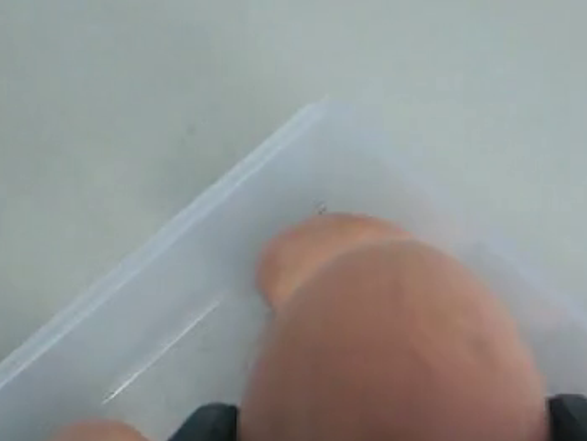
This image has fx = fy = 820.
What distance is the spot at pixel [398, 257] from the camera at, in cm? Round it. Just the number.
12
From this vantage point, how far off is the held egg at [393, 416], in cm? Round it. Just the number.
10
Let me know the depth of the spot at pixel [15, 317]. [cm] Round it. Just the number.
31
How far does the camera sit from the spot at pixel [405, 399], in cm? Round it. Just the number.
10
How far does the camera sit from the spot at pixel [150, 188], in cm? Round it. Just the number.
32
